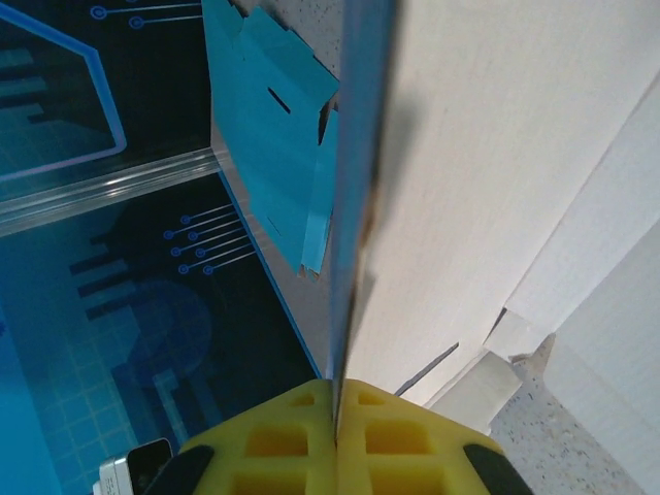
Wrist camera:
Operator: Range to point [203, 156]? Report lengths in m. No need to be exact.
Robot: 0.80 meters.
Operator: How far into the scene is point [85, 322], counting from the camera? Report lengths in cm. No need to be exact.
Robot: 67 centimeters.
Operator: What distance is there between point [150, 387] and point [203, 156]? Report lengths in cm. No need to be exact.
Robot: 44 centimeters.
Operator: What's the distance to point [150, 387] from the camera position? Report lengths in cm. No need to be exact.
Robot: 66 centimeters.
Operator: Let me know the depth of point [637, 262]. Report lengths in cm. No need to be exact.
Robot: 16 centimeters.
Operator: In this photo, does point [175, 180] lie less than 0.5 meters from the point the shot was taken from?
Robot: No.
